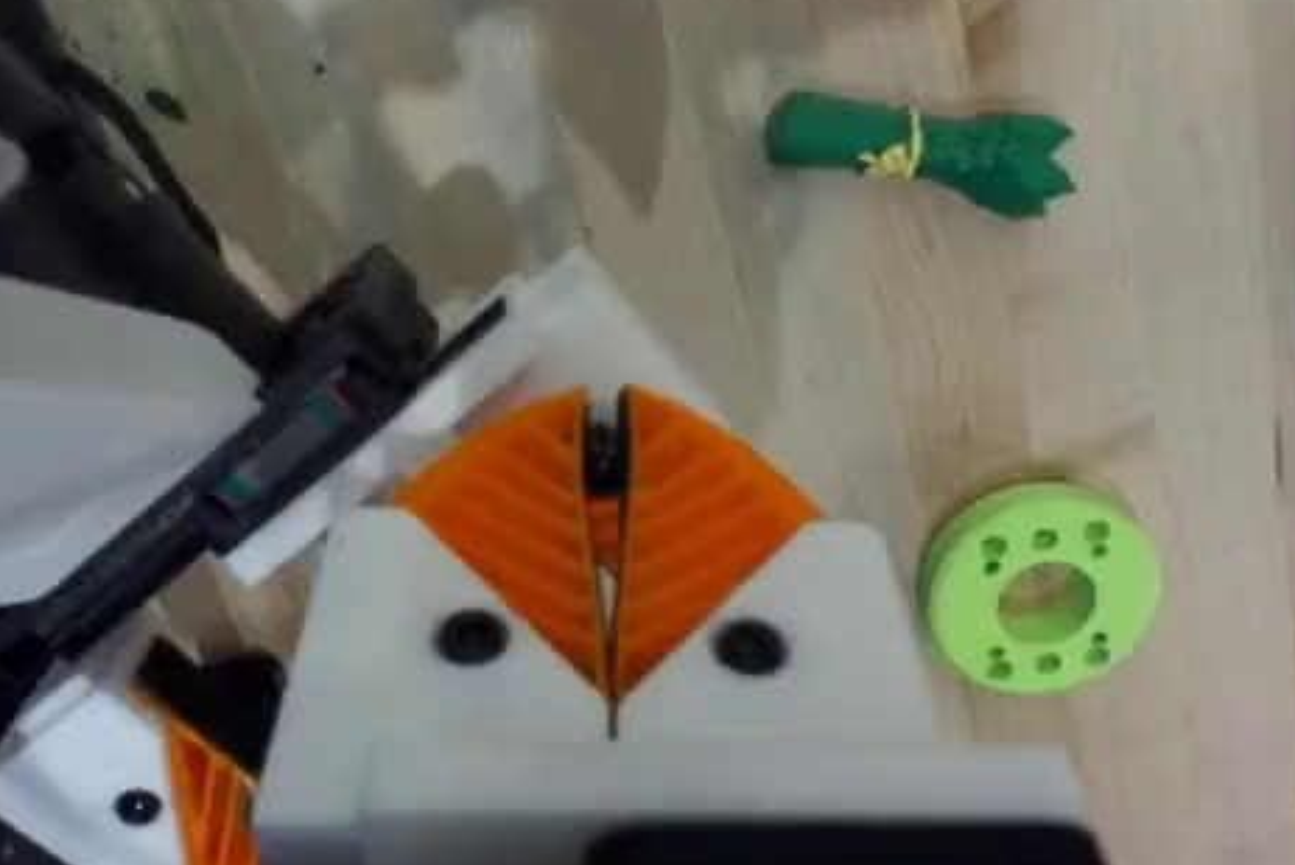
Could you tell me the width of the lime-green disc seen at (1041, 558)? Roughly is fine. 9 cm
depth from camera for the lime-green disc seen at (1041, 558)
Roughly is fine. 39 cm
